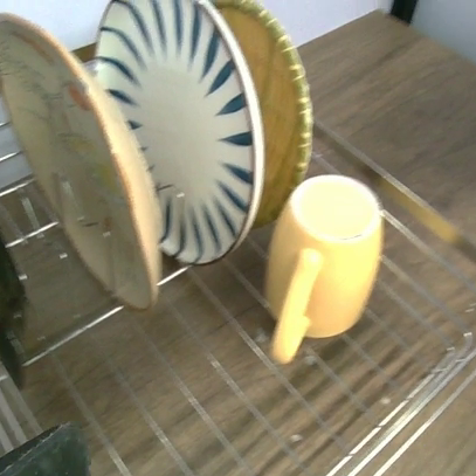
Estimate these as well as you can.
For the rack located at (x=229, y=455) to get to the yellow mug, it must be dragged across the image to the right.
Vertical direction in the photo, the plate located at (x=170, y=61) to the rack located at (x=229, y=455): down.
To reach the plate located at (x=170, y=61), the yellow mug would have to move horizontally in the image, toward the left.
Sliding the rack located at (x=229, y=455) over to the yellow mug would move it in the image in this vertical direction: up.
